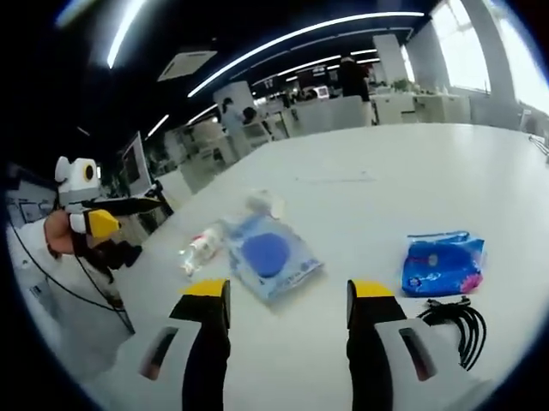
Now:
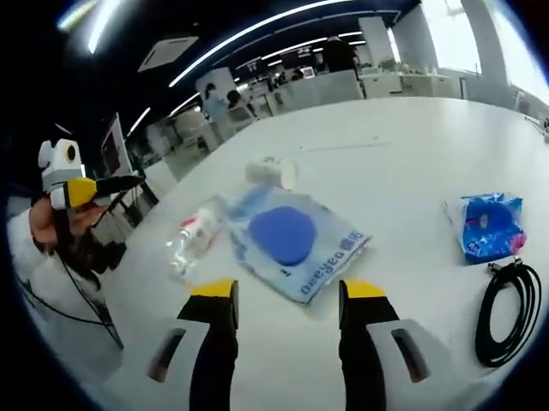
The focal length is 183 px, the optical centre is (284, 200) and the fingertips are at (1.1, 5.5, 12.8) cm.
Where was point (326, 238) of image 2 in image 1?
[293, 260]
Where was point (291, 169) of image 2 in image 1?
[280, 204]
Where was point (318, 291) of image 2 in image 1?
[276, 297]
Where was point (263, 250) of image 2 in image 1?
[250, 264]
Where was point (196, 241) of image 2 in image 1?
[202, 252]
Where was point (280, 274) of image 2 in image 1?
[257, 282]
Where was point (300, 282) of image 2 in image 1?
[268, 290]
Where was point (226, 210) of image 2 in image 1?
[227, 231]
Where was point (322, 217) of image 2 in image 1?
[295, 244]
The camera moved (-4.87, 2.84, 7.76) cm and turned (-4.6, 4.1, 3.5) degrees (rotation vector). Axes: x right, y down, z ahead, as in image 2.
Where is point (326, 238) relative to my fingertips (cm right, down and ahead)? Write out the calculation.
In image 1: (293, 260)
Lens distortion: small
Without the rotation = (293, 260) rotated by (4.6, -4.1, -3.5) degrees = (283, 244)
Parallax in x = 283 - 326 = -43 px
Pixels from centre = 283 - 284 = -1 px
Depth = (focal length × move right - pixels from centre × move ahead) / parallax = (183 × (-4.87) - (-1) × 7.76) / (-43) = (-891.21 - (-7.76)) / (-43) = -883.45 / (-43) = 20.5 cm
Right of the camera ≈ 4.9 cm
Down from the camera ≈ 4.5 cm
Offset = (right, down, depth) - fingertips = (4.9, 4.5, 20.5) - (1.1, 5.5, 12.8) = (3.8, -1.0, 7.7) cm
Between the fingers? no
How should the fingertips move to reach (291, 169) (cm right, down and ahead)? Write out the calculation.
In image 1: (280, 204)
Lens distortion: small
Without the rotation = (280, 204) rotated by (4.6, -4.1, -3.5) degrees = (267, 190)
Parallax in x = 267 - 291 = -24 px
Pixels from centre = 267 - 284 = -17 px
Depth = (focal length × move right - pixels from centre × move ahead) / parallax = (183 × (-4.87) - (-17) × 7.76) / (-24) = (-891.21 - (-131.92)) / (-24) = -759.29 / (-24) = 31.6 cm
Right of the camera = (x - centre x) × depth / focal length = (291 - 284) × 31.6 / 183 = 1.2 cm
Down from the camera = (y - centre y) × depth / focal length = (169 - 200) × 31.6 / 183 = -5.4 cm
Offset = (right, down, depth) - fingertips = (1.2, -5.4, 31.6) - (1.1, 5.5, 12.8) = (0.1, -10.9, 18.8) cm
Between the fingers? no
